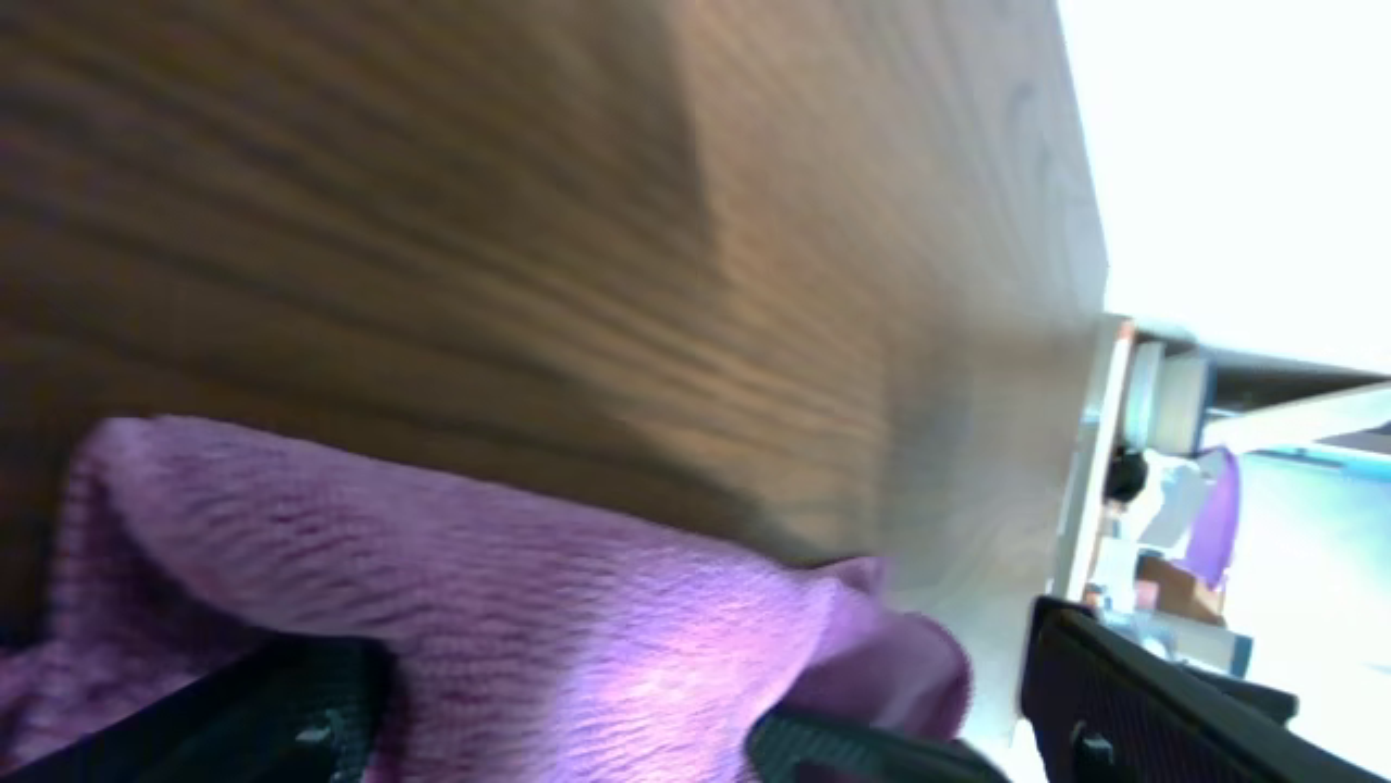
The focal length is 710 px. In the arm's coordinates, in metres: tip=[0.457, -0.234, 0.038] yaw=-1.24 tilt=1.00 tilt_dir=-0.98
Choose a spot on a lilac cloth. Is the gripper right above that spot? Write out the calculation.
Lilac cloth: pixel (600, 638)
Where the gripper would land: (588, 600)
Error right in the image ~ 0.002 m
Error up in the image ~ -0.007 m
Image right, in the arm's axes = (cos(yaw), sin(yaw)) = (cos(-1.24), sin(-1.24)) = (0.325, -0.946)
Image up, in the arm's axes = (-sin(yaw), cos(yaw)) = (0.946, 0.325)
Move = error right * image right + error up * image up = 0.002 * (0.325, -0.946) + (-0.007) * (0.946, 0.325) = (-0.006, -0.004) m
Goal = tip + move = (0.457, -0.234) + (-0.006, -0.004) = (0.451, -0.238) m
Length of the move = sqrt((-0.006)**2 + (-0.004)**2) = 0.007 m
Lined up (within 0.02 m)? 0.007 < 0.02, so yes
